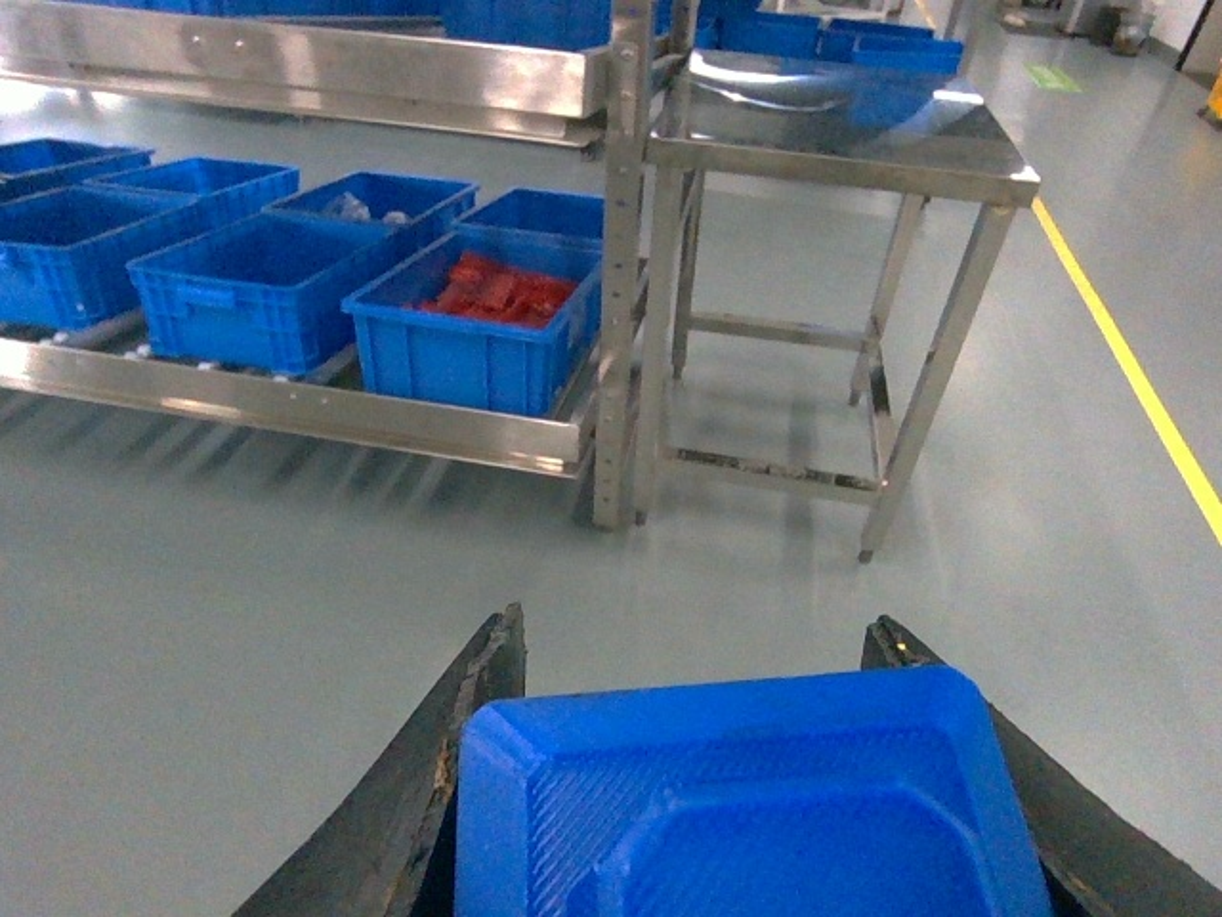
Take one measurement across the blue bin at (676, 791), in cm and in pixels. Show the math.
True size ≈ 4.6 cm
Opposite edges: (461, 791), (1012, 791)
Size in the image = 1012 - 461 = 551 px
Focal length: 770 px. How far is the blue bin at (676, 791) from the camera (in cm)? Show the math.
Distance = focal length * true size / size in the image = 770 * 4.6 / 551 = 6.4 cm
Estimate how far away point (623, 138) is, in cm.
106.7
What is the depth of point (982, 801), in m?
0.062
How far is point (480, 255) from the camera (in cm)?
160.9
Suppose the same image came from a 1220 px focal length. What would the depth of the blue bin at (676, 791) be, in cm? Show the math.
Distance = focal length * true size / size in the image = 1220 * 4.6 / 551 = 10.2 cm
